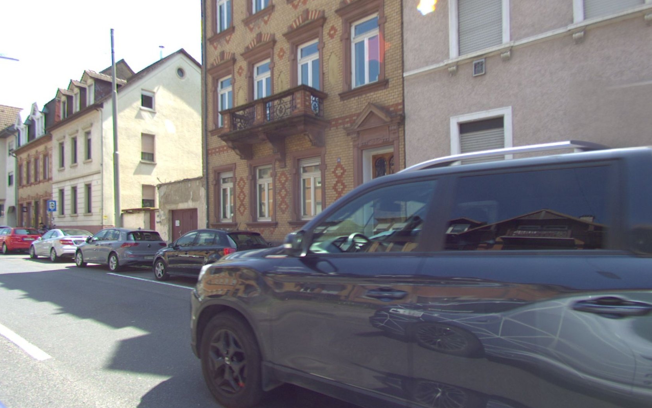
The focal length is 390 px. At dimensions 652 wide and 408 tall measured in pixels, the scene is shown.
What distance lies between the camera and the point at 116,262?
12192 millimetres

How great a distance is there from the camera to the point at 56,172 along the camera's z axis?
27.3 metres

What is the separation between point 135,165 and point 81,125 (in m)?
4.53

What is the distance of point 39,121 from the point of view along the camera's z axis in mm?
29324

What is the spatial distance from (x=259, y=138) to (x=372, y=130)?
3701mm

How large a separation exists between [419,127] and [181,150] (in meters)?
20.6

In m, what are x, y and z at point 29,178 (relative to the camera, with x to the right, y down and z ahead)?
(-24.91, -2.09, 31.53)

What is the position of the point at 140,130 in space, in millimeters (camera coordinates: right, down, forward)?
(-11789, -4537, 24329)

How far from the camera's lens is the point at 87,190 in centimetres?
2400

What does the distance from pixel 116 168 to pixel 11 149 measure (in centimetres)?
2402

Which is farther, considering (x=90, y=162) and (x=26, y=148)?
(x=26, y=148)

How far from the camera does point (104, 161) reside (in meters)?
22.4

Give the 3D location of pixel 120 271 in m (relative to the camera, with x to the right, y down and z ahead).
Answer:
(-6.65, 2.10, 12.23)

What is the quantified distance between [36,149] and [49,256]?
19.1m

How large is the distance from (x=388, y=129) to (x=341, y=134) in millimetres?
1542

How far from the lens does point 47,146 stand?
93.2ft

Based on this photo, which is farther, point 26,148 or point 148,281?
point 26,148

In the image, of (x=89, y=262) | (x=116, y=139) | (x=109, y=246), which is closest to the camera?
(x=109, y=246)

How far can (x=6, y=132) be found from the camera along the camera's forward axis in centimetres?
3316

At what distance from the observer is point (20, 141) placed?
32.5 m

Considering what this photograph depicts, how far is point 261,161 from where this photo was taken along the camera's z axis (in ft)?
45.0

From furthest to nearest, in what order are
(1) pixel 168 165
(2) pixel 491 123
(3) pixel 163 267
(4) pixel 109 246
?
(1) pixel 168 165 → (4) pixel 109 246 → (3) pixel 163 267 → (2) pixel 491 123

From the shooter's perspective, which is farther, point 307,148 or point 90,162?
point 90,162
